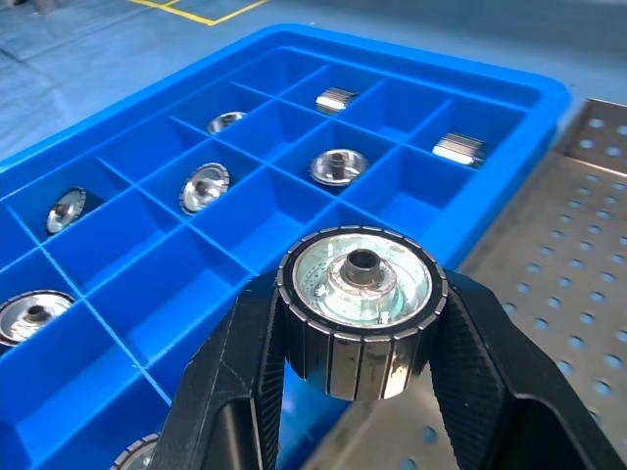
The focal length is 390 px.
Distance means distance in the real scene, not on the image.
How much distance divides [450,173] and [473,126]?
2.12 inches

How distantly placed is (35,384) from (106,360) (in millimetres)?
29

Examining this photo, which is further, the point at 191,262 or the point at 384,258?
the point at 191,262

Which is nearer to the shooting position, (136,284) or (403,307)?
(403,307)

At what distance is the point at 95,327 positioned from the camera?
18.3 cm

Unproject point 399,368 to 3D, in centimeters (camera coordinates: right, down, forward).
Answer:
(1.8, 2.7, 7.7)

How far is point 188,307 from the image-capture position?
0.684 ft

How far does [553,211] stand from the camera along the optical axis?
224 mm

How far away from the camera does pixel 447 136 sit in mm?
234

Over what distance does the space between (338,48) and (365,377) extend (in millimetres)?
272

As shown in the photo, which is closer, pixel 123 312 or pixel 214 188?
pixel 123 312

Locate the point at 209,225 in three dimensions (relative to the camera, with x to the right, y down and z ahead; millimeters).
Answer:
(-54, -5, 214)

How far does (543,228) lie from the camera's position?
218 mm

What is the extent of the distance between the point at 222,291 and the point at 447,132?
17.5 centimetres

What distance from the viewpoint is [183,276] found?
212mm

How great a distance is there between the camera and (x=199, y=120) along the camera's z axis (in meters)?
0.294

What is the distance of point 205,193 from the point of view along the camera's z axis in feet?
0.772

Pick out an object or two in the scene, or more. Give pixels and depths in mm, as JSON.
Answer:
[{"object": "metal rollers", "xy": [361, 293], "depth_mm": 79}]
